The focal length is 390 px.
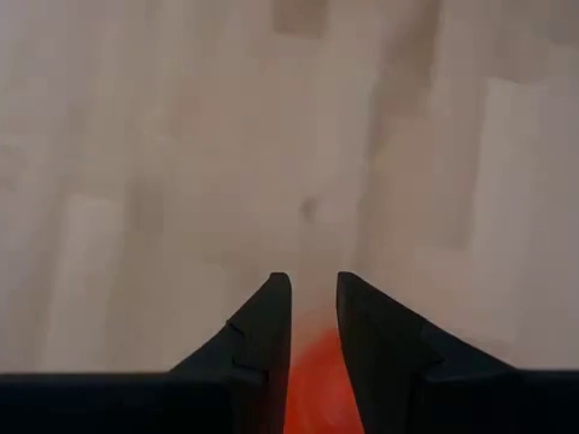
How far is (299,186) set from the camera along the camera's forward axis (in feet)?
0.985

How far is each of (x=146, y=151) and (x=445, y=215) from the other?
0.772ft

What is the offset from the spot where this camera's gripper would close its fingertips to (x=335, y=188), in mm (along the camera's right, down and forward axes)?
(28, -42, 192)

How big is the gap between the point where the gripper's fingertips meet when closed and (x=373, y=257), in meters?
0.198

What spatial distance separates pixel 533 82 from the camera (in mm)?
313

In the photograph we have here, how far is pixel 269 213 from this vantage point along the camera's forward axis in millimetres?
298

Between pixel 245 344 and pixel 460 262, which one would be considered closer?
pixel 245 344

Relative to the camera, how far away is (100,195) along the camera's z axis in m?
0.293

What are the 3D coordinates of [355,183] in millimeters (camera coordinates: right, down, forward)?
(50, -25, 302)

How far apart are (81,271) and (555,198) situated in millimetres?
370

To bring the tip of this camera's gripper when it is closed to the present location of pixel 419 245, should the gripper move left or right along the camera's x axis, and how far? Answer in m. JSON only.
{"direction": "right", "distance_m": 0.092}

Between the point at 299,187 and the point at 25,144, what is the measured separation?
212 mm

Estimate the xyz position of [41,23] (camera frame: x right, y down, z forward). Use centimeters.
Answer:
(-19.4, -15.2, 30.0)

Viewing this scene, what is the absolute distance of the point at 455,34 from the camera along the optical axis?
0.313m

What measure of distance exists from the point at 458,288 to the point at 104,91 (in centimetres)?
31.3

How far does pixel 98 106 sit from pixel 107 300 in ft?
0.488

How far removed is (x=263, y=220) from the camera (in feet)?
0.976

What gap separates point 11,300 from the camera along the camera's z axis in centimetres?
28.5

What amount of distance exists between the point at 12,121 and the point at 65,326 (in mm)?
162

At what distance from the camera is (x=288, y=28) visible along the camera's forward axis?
0.308 m

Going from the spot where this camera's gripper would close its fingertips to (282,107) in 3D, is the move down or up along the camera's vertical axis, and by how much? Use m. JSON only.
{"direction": "up", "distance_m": 0.105}

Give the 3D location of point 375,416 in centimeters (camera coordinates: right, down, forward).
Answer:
(1.7, 4.0, 7.8)

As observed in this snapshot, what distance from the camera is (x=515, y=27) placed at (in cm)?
31.6

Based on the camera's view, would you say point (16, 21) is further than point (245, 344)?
Yes
